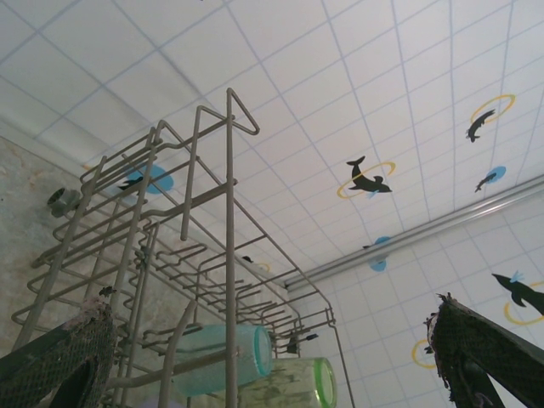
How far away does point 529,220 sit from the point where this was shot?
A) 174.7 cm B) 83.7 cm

B

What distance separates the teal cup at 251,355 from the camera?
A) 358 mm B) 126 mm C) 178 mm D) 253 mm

A

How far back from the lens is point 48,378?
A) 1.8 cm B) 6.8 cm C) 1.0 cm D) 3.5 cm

B

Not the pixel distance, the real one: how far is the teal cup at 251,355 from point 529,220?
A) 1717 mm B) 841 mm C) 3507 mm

B

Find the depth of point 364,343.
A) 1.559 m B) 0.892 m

B

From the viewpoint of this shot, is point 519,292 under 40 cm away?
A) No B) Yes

A

